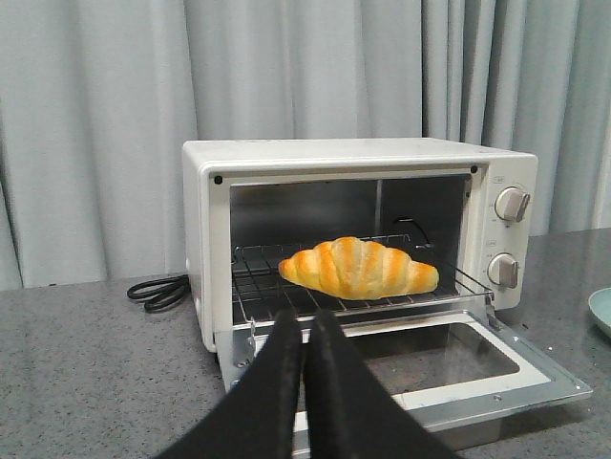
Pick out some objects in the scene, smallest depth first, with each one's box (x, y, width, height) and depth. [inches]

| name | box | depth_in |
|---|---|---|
| yellow croissant | [278, 237, 161, 62] | 17.3 |
| white toaster oven | [183, 139, 408, 309] | 19.0 |
| black power cord | [127, 274, 64, 39] | 24.3 |
| gray curtain | [0, 0, 611, 290] | 26.0 |

